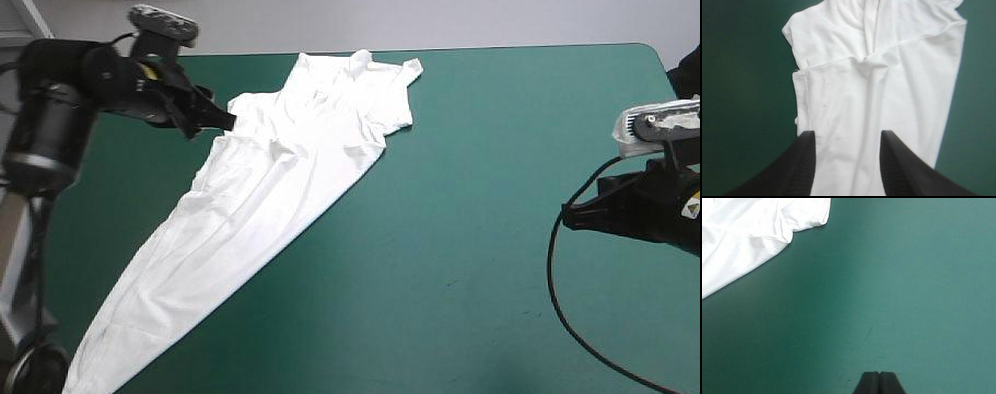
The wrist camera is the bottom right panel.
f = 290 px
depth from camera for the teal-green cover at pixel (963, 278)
It's roughly 48.1cm from the lens.
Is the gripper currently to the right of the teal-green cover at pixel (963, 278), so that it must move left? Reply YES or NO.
NO
